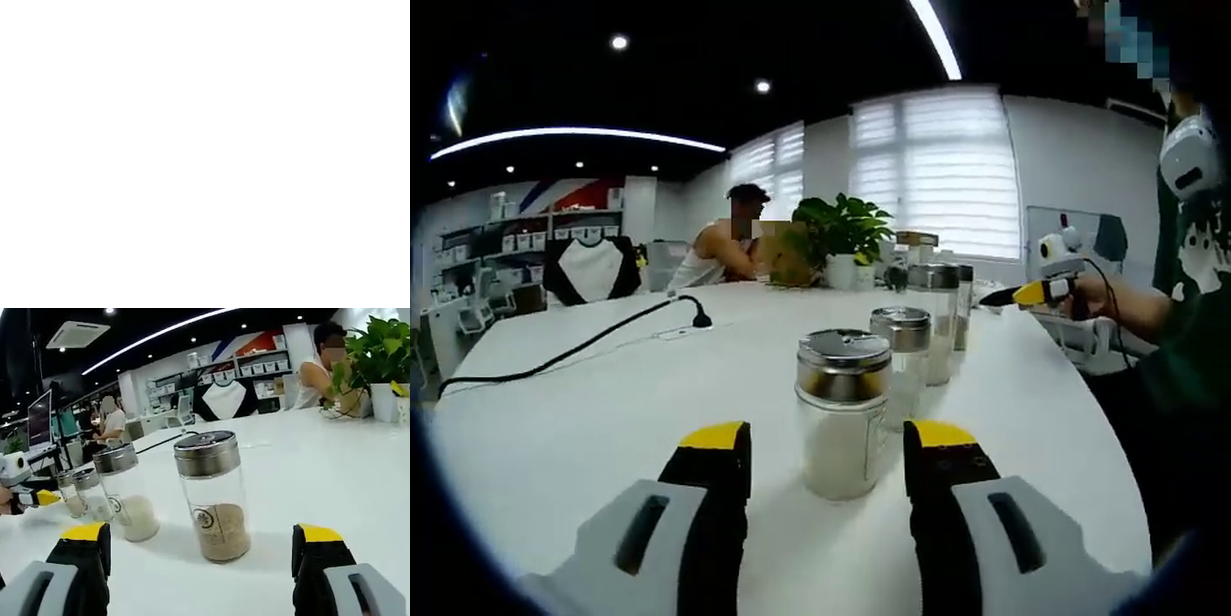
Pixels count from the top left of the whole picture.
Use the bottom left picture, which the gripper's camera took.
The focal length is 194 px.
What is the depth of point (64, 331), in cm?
209.5
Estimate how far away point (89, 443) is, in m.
2.161
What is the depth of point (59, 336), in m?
2.124
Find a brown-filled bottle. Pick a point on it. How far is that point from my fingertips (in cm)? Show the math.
Where the fingertips would meet: at (217, 519), depth ≈ 12.8 cm
Brown-filled bottle: at (212, 495), depth ≈ 14.8 cm
Ahead = object depth − fingertip depth = 14.8 − 12.8 = 2.0 cm
Right of the fingertips ≈ -0.2 cm
Down from the fingertips ≈ -1.2 cm
Straight-line distance = √(ahead² + right² + down²) = √(2.0² + (-0.2)² + (-1.2)²) = 2.3 cm
